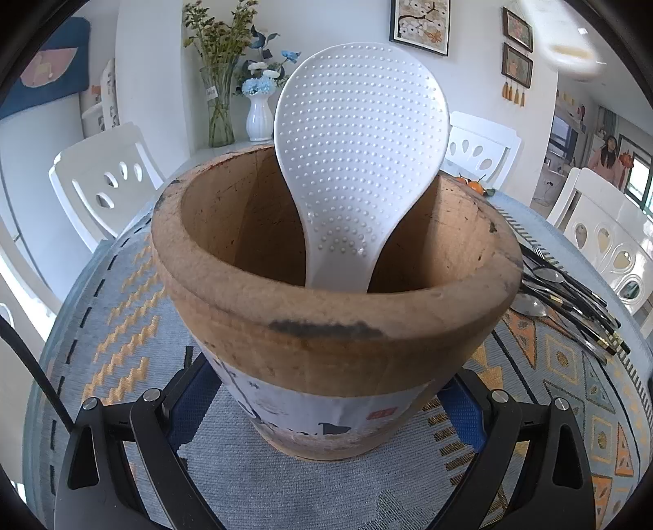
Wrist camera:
Give the depth of the paddle near (359, 163) relative to the camera.
8.0 cm.
Which is farther out, the pot near (335, 326) or the surface at (342, 234)?
The surface at (342, 234).
How far is the surface at (325, 439) from where the picture was taken?
6.4 cm.
What distance is there between the paddle near (359, 163) and the surface at (325, 439)?
9.0 cm.
